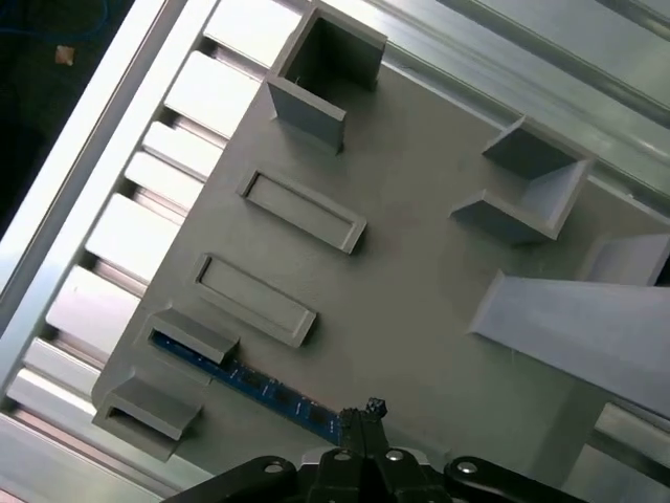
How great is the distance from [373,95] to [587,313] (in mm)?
132

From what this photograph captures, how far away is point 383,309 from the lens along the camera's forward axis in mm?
194

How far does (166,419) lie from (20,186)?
1069 mm

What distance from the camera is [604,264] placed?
186mm

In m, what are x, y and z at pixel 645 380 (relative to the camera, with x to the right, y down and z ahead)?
(0.070, 0.028, 0.092)

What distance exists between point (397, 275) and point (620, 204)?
11.3 centimetres

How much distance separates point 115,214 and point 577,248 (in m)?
0.222

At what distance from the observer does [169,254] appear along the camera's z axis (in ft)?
0.632

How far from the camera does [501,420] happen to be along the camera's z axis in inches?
7.72

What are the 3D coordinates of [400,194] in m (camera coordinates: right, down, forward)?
(0.031, -0.029, 0.195)

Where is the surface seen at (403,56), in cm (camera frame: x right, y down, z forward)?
(3.4, -9.9, 20.2)

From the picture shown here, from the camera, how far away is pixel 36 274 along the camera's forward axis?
197 millimetres

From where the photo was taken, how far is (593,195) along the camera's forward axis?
0.197 meters

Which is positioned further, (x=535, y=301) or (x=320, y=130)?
(x=320, y=130)

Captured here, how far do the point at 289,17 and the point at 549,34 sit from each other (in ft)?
0.422

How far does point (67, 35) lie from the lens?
0.980 m

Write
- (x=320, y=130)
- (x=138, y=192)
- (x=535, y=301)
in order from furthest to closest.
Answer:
(x=138, y=192)
(x=320, y=130)
(x=535, y=301)

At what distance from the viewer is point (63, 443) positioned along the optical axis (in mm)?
196

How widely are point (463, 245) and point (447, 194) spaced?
0.025 m

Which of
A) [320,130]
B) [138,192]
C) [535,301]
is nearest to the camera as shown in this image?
[535,301]

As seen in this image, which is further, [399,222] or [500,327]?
[399,222]

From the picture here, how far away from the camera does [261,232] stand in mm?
193

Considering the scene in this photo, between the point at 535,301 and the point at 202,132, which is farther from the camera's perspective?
the point at 202,132
